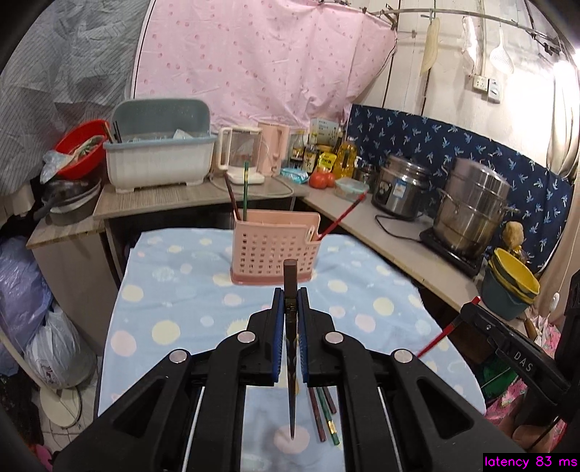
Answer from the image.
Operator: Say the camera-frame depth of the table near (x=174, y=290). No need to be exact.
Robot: ~39 cm
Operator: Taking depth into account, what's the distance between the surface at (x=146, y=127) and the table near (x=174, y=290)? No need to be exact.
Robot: ~70 cm
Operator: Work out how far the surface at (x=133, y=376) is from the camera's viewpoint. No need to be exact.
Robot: ~22 cm
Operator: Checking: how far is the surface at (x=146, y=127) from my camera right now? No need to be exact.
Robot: ~68 cm
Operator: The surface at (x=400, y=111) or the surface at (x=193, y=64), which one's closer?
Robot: the surface at (x=193, y=64)
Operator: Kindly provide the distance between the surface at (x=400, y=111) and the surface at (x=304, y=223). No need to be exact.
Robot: ~104 cm
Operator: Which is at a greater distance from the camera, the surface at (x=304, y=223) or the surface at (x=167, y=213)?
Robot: the surface at (x=167, y=213)
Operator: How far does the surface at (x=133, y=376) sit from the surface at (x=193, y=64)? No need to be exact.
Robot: ~104 cm
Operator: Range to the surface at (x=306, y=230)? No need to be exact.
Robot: ~44 cm
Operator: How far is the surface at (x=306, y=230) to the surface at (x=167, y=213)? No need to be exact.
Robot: ~48 cm
